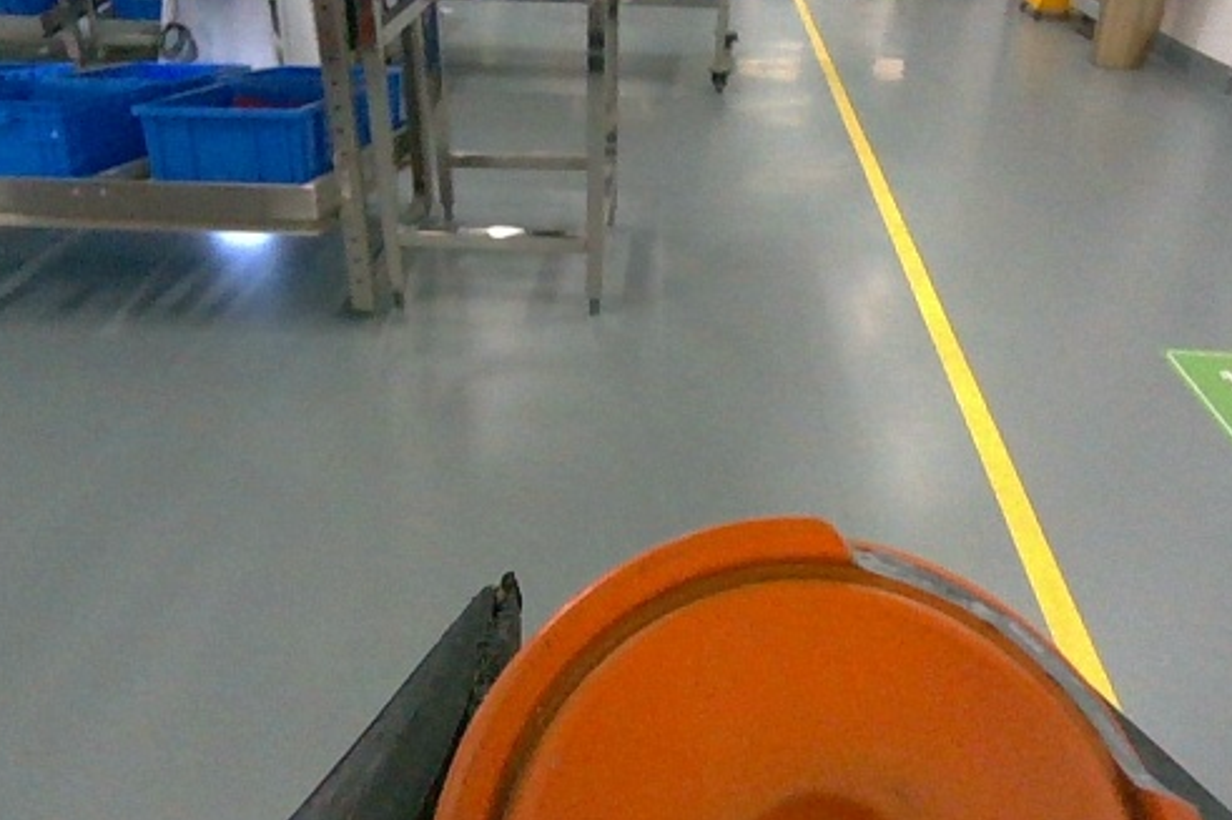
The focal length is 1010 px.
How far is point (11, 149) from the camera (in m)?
2.102
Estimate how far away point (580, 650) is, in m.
0.070
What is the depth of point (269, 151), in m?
2.056
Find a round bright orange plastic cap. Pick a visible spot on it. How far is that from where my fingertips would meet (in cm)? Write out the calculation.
Where the fingertips would meet: at (710, 614), depth ≈ 10.1 cm
Round bright orange plastic cap: at (784, 746), depth ≈ 6.6 cm
Ahead = object depth - fingertip depth = 6.6 - 10.1 = -3.5 cm
Right of the fingertips ≈ 0.2 cm
Down from the fingertips ≈ 0.1 cm
Straight-line distance = sqrt(ahead^2 + right^2 + down^2) = sqrt((-3.5)^2 + 0.2^2 + 0.1^2) = 3.5 cm
